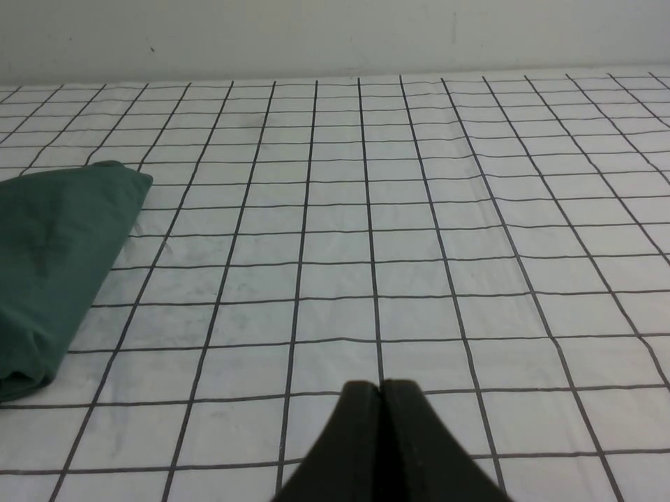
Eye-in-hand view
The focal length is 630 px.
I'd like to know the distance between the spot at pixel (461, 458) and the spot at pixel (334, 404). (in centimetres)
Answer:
A straight line from the spot at pixel (461, 458) to the spot at pixel (334, 404) would be 23.8 centimeters long.
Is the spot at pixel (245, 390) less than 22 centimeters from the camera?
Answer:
No
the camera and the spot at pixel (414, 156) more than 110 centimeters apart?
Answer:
No
